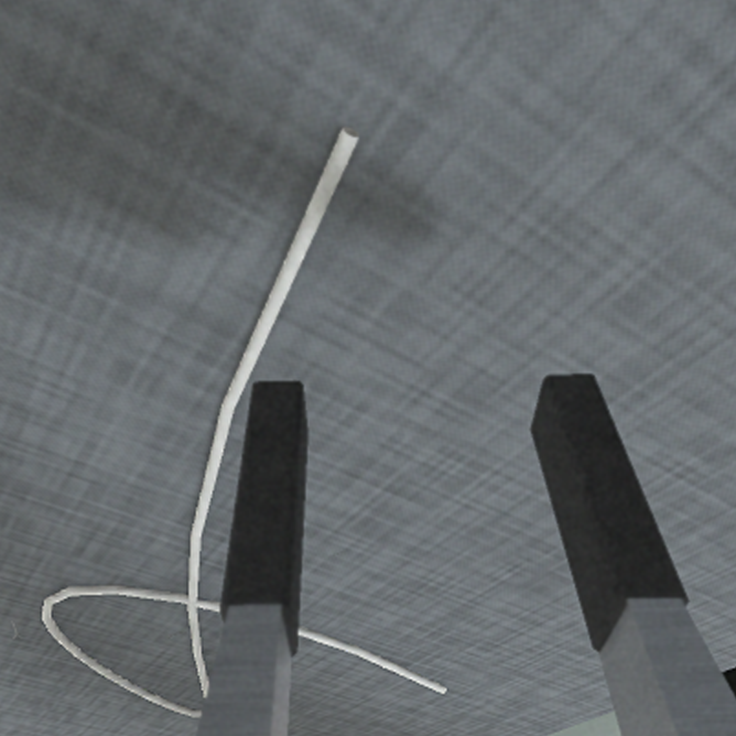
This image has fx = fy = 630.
(1) Say whether the surface at (606, 196) is located less than 7.9 centimetres from the camera that shot this.
a) No b) Yes
Solution: a)
(2) Estimate how far from the lens the surface at (491, 35) is.
a) 10.3 centimetres b) 5.6 centimetres
Solution: a)
(3) What distance is the surface at (229, 41) from the camera at?
a) 10.3 centimetres b) 19.6 centimetres
Solution: a)
(4) Between the surface at (605, 121) and the surface at (491, 35), how far is it?
a) 2.6 centimetres b) 4.0 centimetres
Solution: a)
(5) Camera distance of the surface at (218, 151)?
a) 52.4 centimetres b) 24.7 centimetres c) 11.7 centimetres
Solution: c)
(6) depth from camera for the surface at (605, 121)
a) 6.3 centimetres b) 20.3 centimetres c) 11.3 centimetres
Solution: c)
(7) So how far away from us is the surface at (11, 462) in this picture?
a) 18.1 centimetres b) 25.6 centimetres c) 36.2 centimetres d) 51.2 centimetres
Solution: a)
(8) Less than 20 centimetres between the lens and the surface at (597, 185)?
a) Yes b) No
Solution: a)
